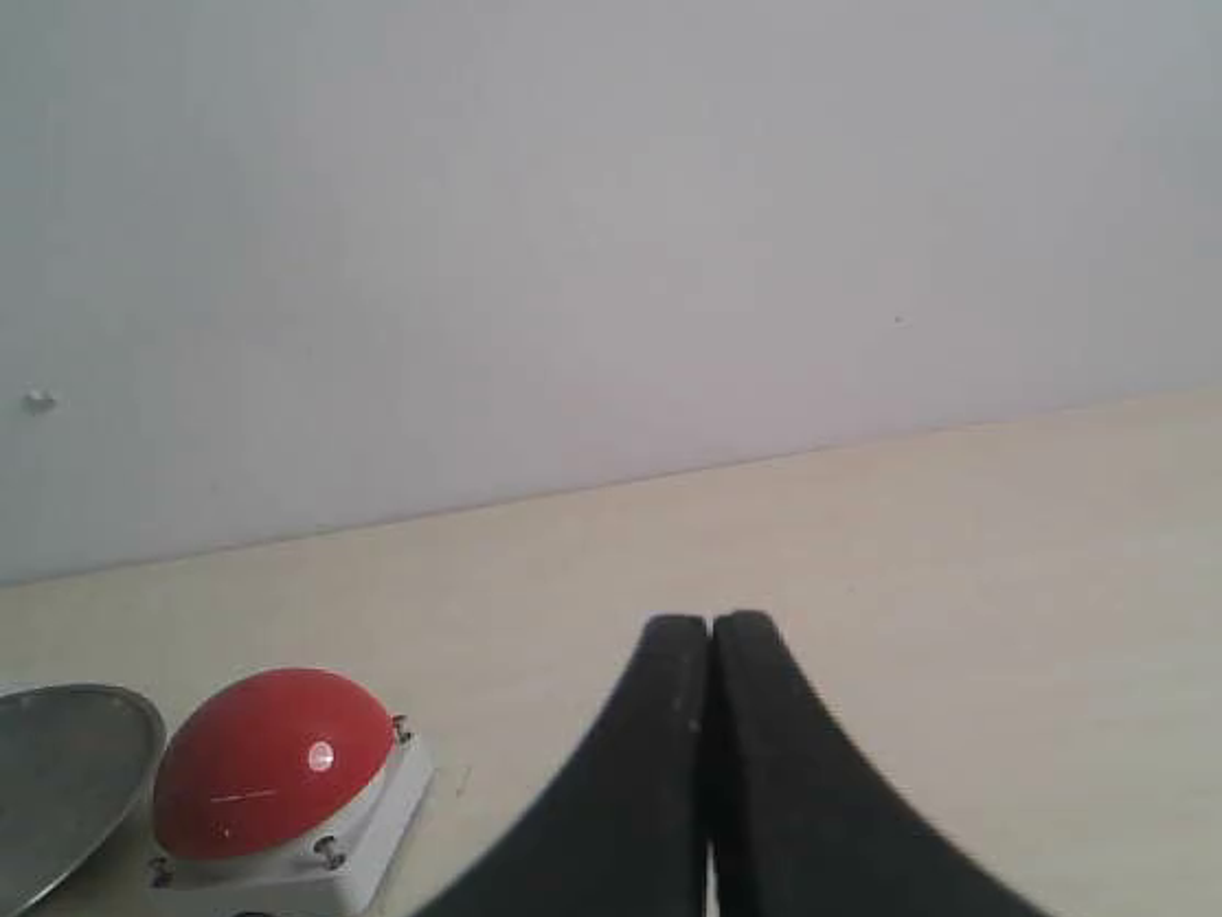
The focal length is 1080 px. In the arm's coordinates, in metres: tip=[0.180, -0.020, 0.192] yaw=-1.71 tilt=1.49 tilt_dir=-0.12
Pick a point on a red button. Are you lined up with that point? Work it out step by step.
Red button: at (270, 760)
Going straight down, the gripper lands: below the picture
Error right in the picture ≈ -0.195 m
Error up in the picture ≈ 0.215 m
Picture right, in the arm's axes = (cos(yaw), sin(yaw)) = (cos(-1.71), sin(-1.71)) = (-0.139, -0.990)
Picture up, in the arm's axes = (-sin(yaw), cos(yaw)) = (0.990, -0.139)
Move = error right * picture right + error up * picture up = -0.195 * (-0.139, -0.990) + 0.215 * (0.990, -0.139) = (0.240, 0.163) m
Target = tip + move = (0.180, -0.020) + (0.240, 0.163) = (0.420, 0.143) m
Length of the move = sqrt(0.240^2 + 0.163^2) = 0.290 m
Lined up (within 0.02 m)? 0.290 >= 0.02, so no
